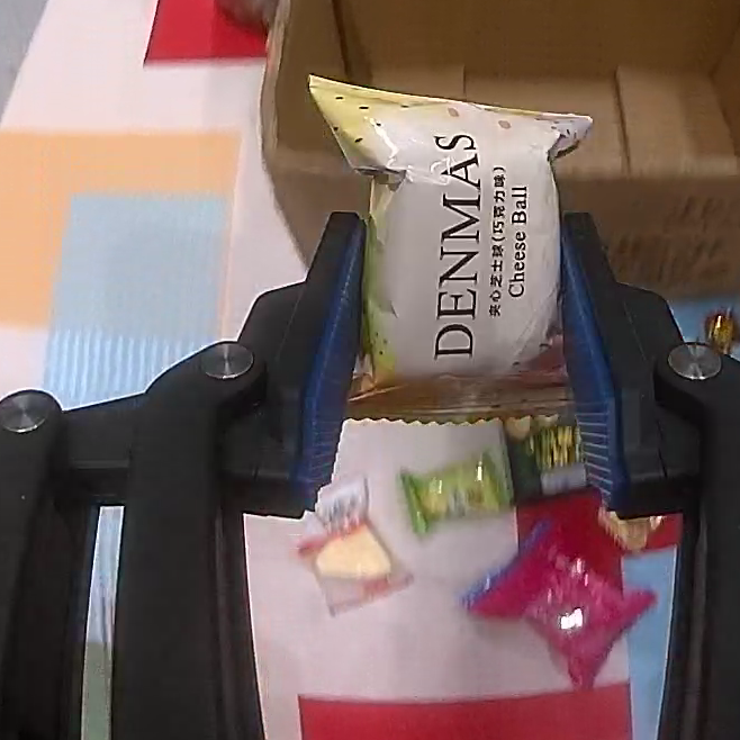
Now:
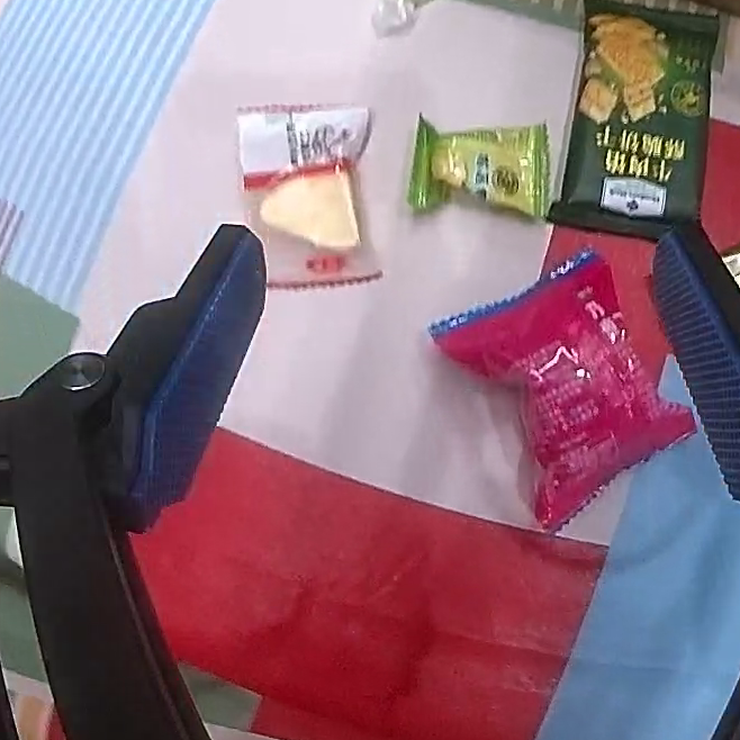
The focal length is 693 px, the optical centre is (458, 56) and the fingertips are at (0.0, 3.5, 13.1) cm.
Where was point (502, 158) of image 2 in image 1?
[466, 483]
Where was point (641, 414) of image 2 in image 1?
[614, 609]
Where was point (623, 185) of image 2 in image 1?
[554, 474]
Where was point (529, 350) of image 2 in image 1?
[529, 600]
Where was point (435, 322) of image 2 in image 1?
[461, 593]
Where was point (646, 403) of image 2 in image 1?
[615, 601]
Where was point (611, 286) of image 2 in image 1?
[568, 539]
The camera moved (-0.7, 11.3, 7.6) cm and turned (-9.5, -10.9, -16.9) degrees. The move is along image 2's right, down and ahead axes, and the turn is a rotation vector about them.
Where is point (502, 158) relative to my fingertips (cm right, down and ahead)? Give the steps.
Match in image 1: (466, 483)
Lens distortion: too large to triangulate
Depth ≈ 22.0 cm
Right of the camera = (x - centre x) * depth / focal length = (502 - 458) * 22.0 / 693 = 1.4 cm
Down from the camera = (y - centre y) * depth / focal length = (158 - 56) * 22.0 / 693 = 3.2 cm
From the fingertips = (right, down, depth) - fingertips = (1.4, 3.2, 22.0) - (0.0, 3.5, 13.1) = (1.4, -0.3, 8.9) cm
Would closing now pinch that exact spot? no
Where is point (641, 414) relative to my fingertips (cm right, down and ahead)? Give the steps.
Match in image 1: (614, 609)
Lens distortion: too large to triangulate
Depth ≈ 16.8 cm
Right of the camera ≈ 5.0 cm
Down from the camera ≈ 9.9 cm
From the fingertips = (right, down, depth) - fingertips = (5.0, 9.9, 16.8) - (0.0, 3.5, 13.1) = (5.0, 6.4, 3.7) cm
Would closing now pinch that exact spot? no
